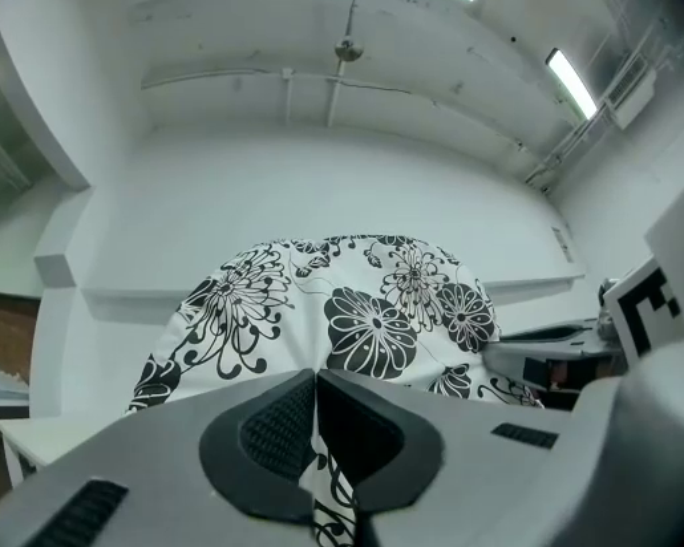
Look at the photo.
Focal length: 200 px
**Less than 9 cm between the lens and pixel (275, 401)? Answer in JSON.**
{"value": true}

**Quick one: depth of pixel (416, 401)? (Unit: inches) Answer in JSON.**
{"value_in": 2.7}

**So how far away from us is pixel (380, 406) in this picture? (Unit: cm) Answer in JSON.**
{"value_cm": 6.6}

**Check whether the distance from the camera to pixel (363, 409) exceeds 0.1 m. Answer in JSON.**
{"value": false}

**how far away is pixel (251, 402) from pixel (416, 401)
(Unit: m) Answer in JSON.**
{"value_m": 0.062}

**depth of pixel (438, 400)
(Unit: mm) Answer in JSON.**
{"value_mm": 68}

